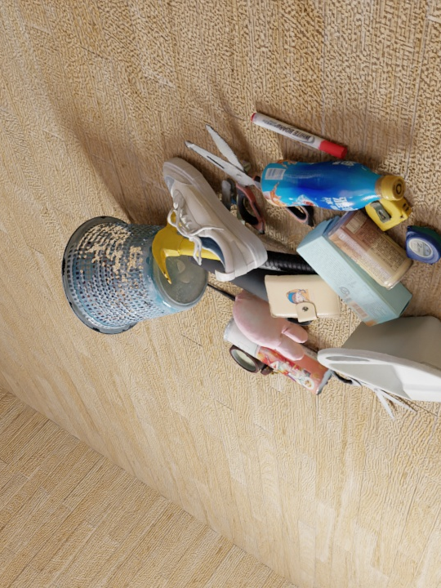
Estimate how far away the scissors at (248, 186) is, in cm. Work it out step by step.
Edges: (205, 126), (314, 213)
Physical size across the line of sight ≈ 20.7 cm
Size in pixels = √((314 - 205)² + (213 - 126)²) = 139 px
Focal length ≈ 750 px
Depth = focal length · physical size / size in pixels = 750 · 20.7 / 139 = 111.7 cm
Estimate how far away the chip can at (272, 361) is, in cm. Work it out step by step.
Edges: (223, 336), (323, 388)
Physical size across the line of sight ≈ 21.4 cm
Size in pixels = √((323 - 223)² + (388 - 336)²) = 113 px
Depth = focal length · physical size / size in pixels = 750 · 21.4 / 113 = 142.0 cm
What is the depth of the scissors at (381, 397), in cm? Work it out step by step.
Edges: (332, 370), (416, 412)
Physical size across the line of sight ≈ 17.0 cm
Size in pixels = √((416 - 332)² + (412 - 370)²) = 94 px
Depth = focal length · physical size / size in pixels = 750 · 17.0 / 94 = 135.6 cm
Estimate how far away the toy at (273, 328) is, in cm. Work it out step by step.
Edges: (233, 303), (304, 354)
Physical size across the line of sight ≈ 15.6 cm
Size in pixels = √((304 - 233)² + (354 - 303)²) = 87 px
Depth = focal length · physical size / size in pixels = 750 · 15.6 / 87 = 134.5 cm
